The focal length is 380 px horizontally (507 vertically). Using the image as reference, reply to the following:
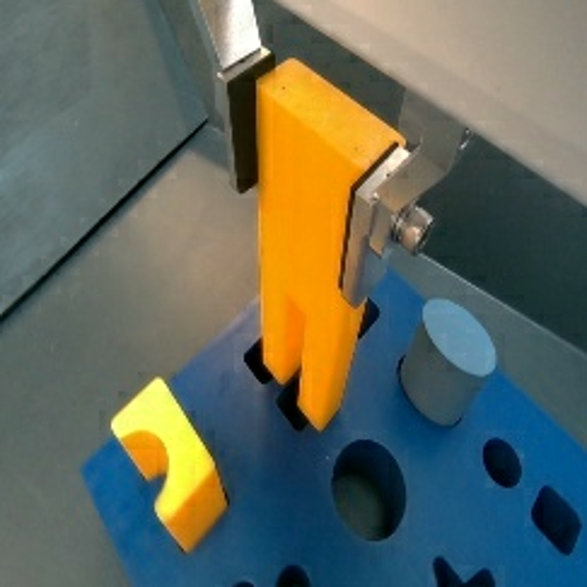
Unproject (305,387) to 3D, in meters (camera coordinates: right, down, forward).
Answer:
(0.007, 0.039, 0.210)

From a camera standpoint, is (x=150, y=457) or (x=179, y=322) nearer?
(x=150, y=457)

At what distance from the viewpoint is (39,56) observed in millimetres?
351

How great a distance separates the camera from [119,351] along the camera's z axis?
0.310 meters

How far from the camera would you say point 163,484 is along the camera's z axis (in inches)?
8.48

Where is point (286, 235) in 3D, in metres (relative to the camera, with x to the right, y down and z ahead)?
(-0.003, -0.018, 0.157)

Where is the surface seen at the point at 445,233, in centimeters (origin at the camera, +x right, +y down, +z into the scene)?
(14.1, -4.2, 35.2)

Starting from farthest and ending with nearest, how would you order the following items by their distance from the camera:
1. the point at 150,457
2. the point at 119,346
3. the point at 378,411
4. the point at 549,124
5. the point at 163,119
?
the point at 163,119
the point at 119,346
the point at 378,411
the point at 150,457
the point at 549,124

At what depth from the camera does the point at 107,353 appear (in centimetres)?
30.9

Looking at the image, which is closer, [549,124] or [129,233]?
[549,124]

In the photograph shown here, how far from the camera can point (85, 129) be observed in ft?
1.211

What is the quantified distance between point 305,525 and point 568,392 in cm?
24.0

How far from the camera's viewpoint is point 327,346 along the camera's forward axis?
17.2 centimetres

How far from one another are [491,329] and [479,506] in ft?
0.492

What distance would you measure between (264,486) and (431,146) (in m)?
0.173

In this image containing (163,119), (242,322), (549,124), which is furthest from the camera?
(163,119)

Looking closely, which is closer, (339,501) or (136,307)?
(339,501)

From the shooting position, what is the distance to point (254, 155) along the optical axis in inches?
5.84

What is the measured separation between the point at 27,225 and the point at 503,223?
1.370ft

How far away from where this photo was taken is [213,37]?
12.0 centimetres

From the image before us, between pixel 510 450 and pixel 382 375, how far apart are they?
83mm

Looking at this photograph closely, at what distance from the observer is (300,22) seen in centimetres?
35.1

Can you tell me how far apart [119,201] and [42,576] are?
0.257 m
